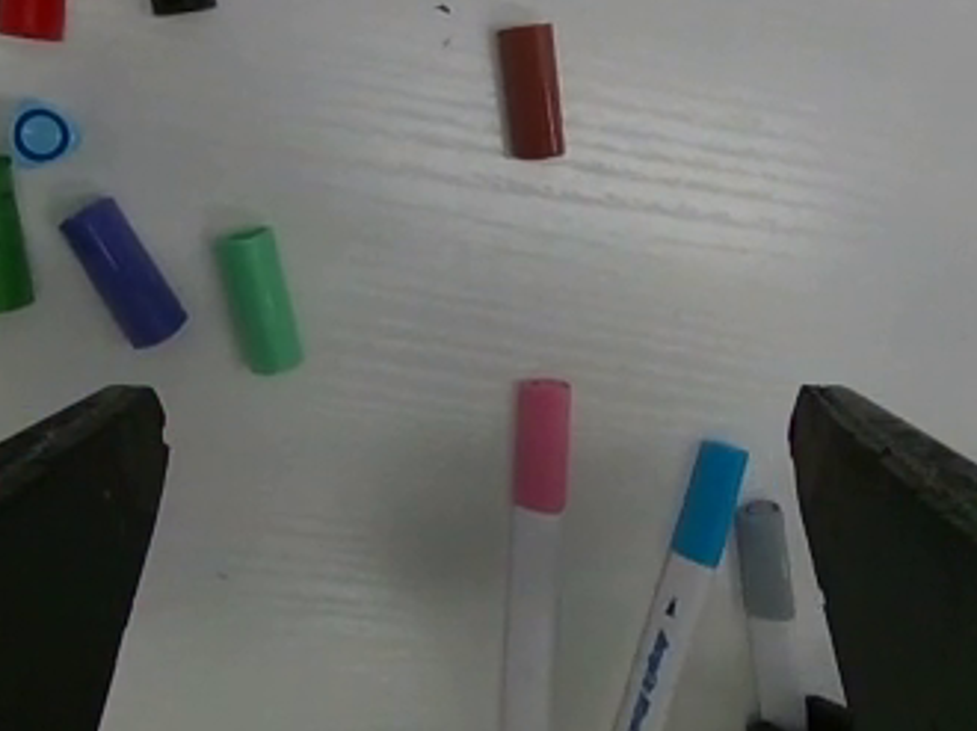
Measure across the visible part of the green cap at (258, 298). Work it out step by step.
Actual size ≈ 3.0 cm
Edges: (241, 233), (277, 371)
Size in pixels = √((277 − 241)² + (371 − 233)²) = 143 px
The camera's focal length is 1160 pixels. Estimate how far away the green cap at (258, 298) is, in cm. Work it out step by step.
Distance = focal length × actual size ÷ size in pixels = 1160 × 3.0 ÷ 143 = 24.3 cm
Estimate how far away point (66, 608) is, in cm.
12.0
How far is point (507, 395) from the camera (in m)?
0.275
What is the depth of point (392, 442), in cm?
26.6
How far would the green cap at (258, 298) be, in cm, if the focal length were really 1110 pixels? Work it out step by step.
Distance = focal length × actual size ÷ size in pixels = 1110 × 3.0 ÷ 143 = 23.3 cm
